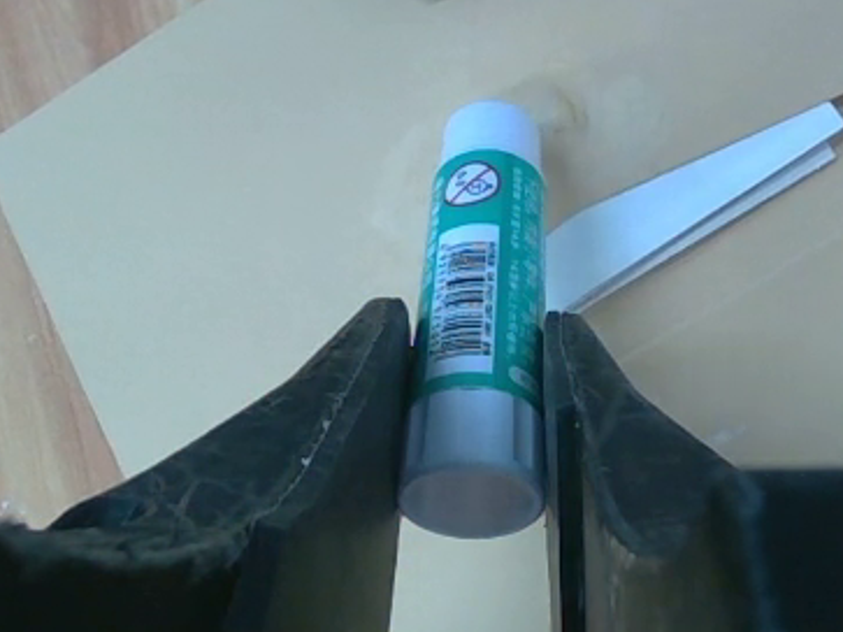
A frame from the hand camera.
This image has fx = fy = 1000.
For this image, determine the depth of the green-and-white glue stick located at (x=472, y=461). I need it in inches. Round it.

roughly 5 in

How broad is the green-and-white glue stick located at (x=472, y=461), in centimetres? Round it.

roughly 2 cm

